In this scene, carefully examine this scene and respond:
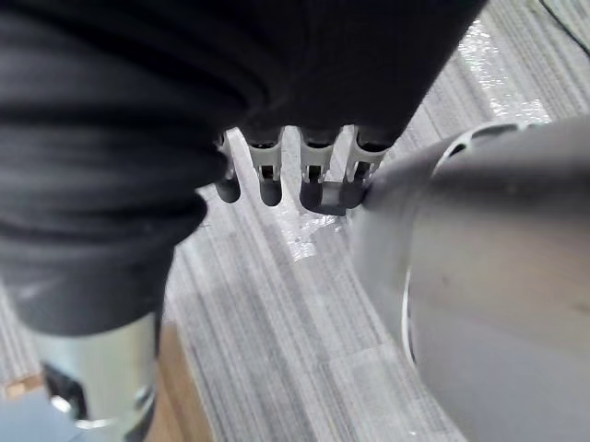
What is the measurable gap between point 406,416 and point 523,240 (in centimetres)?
75.0

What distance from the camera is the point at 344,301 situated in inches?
27.43

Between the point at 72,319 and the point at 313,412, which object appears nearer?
the point at 72,319

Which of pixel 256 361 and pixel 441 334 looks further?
pixel 256 361

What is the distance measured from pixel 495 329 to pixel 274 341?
736 millimetres

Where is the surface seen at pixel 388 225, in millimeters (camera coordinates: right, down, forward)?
(63, -6, 169)

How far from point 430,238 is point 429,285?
0.81 inches

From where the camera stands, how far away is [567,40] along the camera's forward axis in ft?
1.582

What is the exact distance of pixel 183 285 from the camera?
2.651 ft

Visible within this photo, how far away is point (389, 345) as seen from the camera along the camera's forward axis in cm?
67.0

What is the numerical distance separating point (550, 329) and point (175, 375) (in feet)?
2.514

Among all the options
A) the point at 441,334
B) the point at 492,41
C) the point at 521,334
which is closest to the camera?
the point at 521,334

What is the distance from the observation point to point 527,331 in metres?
0.080

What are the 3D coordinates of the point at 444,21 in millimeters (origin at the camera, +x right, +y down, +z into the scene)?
(35, -46, 62)

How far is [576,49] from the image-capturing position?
1.570 ft

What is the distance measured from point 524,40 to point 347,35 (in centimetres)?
68.0

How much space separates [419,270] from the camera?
0.436ft

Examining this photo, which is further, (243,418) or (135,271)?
(243,418)

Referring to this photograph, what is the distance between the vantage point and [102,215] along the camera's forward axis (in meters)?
0.053

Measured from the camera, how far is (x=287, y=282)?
2.450 ft

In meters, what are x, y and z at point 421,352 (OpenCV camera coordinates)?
(0.064, 0.053, 0.132)

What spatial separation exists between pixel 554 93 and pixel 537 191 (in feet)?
2.058

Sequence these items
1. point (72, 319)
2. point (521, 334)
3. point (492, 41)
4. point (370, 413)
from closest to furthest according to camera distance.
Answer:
point (72, 319), point (521, 334), point (492, 41), point (370, 413)
